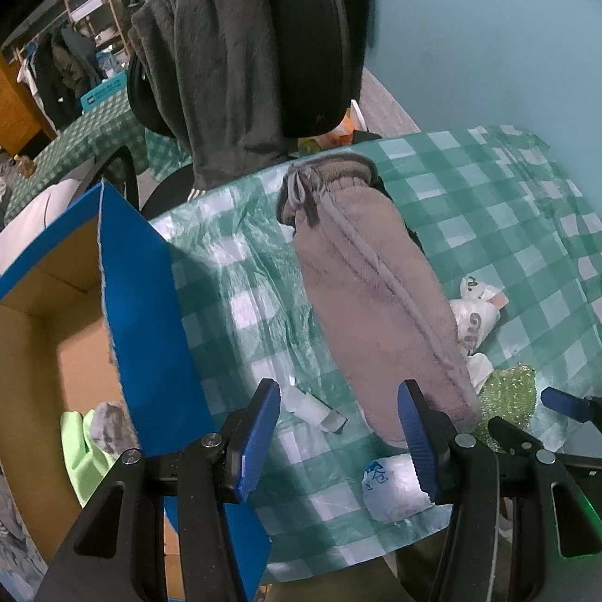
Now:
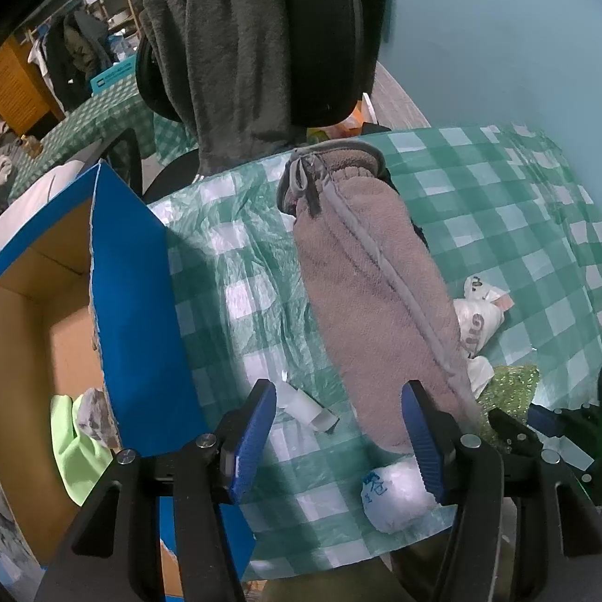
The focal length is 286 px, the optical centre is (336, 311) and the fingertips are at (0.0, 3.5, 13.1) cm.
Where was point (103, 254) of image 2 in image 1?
[113, 271]
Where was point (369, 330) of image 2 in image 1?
[371, 332]
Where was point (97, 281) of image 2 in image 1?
[109, 298]
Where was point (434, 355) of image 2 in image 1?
[434, 351]
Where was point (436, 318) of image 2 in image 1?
[434, 318]
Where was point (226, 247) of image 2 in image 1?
[229, 260]
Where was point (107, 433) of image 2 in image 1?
[121, 446]
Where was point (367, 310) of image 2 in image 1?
[368, 314]
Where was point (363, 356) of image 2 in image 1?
[367, 358]
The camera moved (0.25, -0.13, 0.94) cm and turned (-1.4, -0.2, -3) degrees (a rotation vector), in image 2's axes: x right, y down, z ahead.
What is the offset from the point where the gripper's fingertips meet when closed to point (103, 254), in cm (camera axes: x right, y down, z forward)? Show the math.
Same point in image 1: (113, 271)
Lens distortion: too large to triangulate
Estimated depth ≈ 12.2 cm
Right of the camera ≈ -13.5 cm
Down from the camera ≈ -3.3 cm
From the fingertips = (right, down, depth) − fingertips = (-13.5, -3.3, 12.2) − (0.0, 3.5, 13.1) = (-13.5, -6.8, -0.9) cm
If I closed now, would that point be between the fingertips? no
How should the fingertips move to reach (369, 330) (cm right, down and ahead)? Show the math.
Same point in image 1: (371, 332)
Lens distortion: small
Corrected for the turn = (371, 332) rotated by (1.4, 0.2, 3) degrees = (371, 327)
Parallax in y = 327 − 330 = -3 px, too small to triangulate
Estimated depth ≈ 16.5 cm
Right of the camera = (x − centre x) × depth / focal length = (369 − 336) × 16.5 / 286 = 1.9 cm
Down from the camera = (y − centre y) × depth / focal length = (330 − 311) × 16.5 / 286 = 1.1 cm
From the fingertips = (right, down, depth) − fingertips = (1.9, 1.1, 16.5) − (0.0, 3.5, 13.1) = (1.9, -2.4, 3.4) cm
If I closed now, would that point be between the fingertips? no
